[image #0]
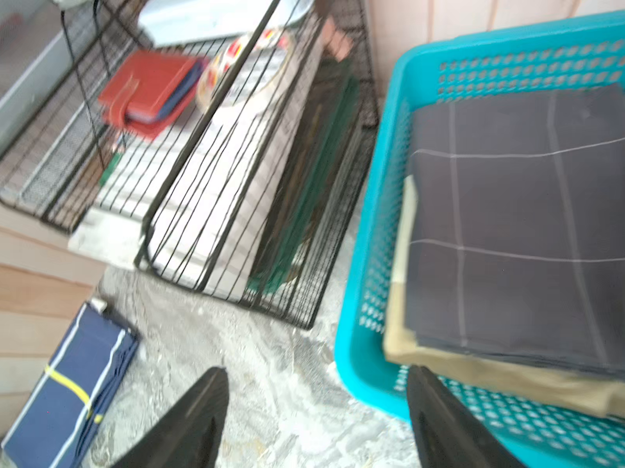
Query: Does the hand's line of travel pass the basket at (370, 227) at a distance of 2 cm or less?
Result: no
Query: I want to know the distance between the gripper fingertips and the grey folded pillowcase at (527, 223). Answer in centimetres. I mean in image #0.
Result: about 23.1 cm
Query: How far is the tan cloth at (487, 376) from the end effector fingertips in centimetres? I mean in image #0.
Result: about 18.4 cm
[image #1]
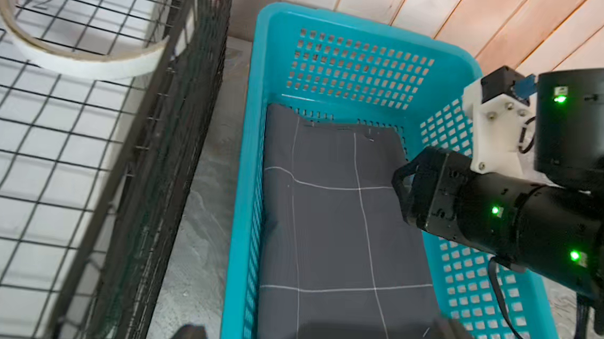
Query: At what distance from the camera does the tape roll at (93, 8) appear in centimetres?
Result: about 17.9 cm
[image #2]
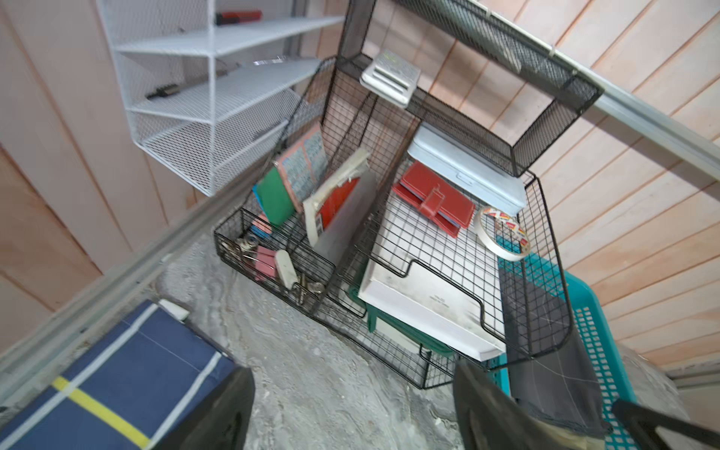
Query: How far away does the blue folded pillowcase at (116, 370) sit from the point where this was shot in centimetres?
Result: about 29.7 cm
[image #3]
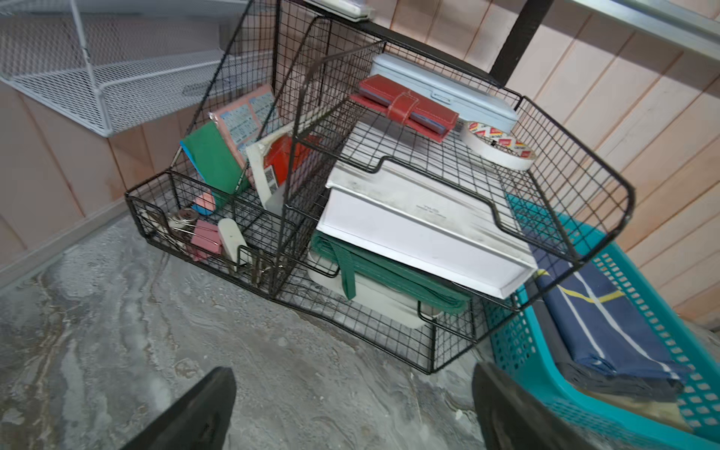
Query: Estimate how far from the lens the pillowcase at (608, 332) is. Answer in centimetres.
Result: about 29.9 cm
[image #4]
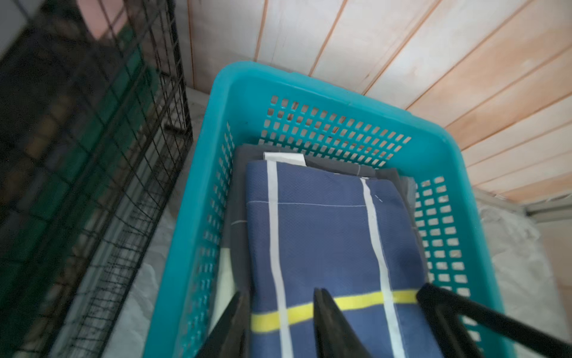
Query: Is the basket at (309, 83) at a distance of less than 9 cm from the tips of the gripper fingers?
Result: no
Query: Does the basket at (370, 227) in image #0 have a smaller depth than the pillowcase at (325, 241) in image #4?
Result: no
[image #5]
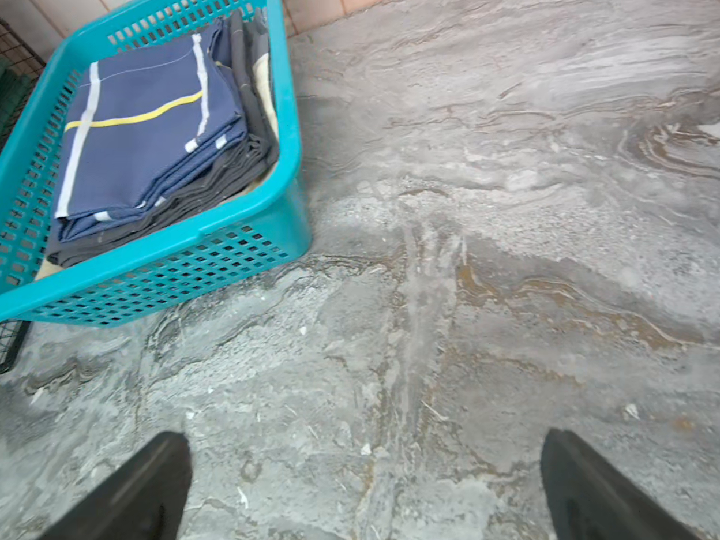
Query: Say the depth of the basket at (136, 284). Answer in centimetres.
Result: about 25.8 cm
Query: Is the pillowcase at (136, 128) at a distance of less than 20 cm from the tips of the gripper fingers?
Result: no
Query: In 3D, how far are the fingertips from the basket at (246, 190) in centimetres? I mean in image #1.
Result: about 18.1 cm
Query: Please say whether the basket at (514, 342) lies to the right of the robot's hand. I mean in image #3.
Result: yes
